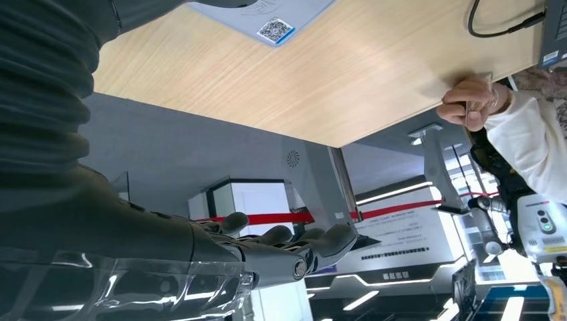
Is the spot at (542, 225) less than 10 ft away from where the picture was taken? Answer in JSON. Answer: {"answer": true}
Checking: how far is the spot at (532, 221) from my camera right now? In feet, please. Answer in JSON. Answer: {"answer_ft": 5.3}
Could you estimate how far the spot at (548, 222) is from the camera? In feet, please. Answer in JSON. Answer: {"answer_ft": 5.1}
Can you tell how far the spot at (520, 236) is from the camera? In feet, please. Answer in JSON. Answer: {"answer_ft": 5.4}
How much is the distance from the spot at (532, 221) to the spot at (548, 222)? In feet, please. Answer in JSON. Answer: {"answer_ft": 0.2}
